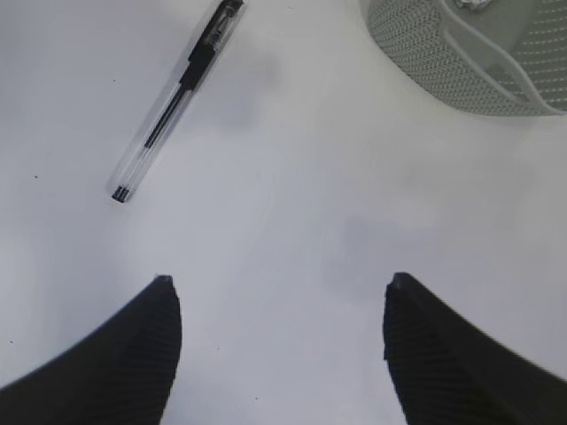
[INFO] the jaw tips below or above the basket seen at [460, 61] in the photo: below
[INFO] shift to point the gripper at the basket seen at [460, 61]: 11.1 cm right; 3.8 cm up
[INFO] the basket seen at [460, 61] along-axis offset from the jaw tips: 17.0 cm
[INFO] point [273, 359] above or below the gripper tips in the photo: below
